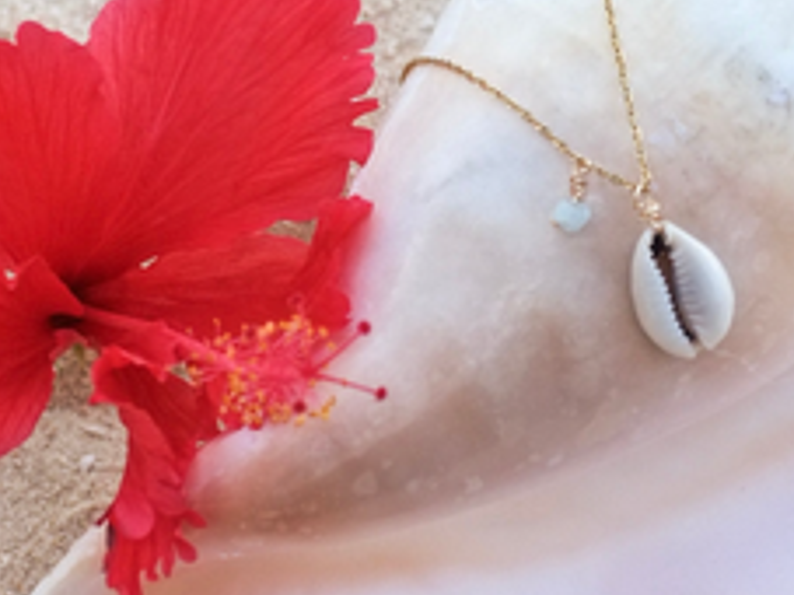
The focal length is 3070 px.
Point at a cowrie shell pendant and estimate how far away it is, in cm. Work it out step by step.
Pixel: (680, 292)
Opposite edges: (652, 229), (704, 348)
Size in pixels = √((704 - 652)² + (348 - 229)²) = 130 px
Physical size ≈ 1.9 cm
Depth = focal length · physical size / size in pixels = 3070 · 1.9 / 130 = 44.9 cm
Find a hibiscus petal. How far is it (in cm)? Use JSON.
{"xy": [229, 92], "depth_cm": 43.2}
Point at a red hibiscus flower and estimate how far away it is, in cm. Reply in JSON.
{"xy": [99, 222], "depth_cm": 42.7}
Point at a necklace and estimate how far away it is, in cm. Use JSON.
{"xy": [662, 246], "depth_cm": 44.0}
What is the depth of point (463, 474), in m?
0.456
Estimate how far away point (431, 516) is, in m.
0.460
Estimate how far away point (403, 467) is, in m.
0.451
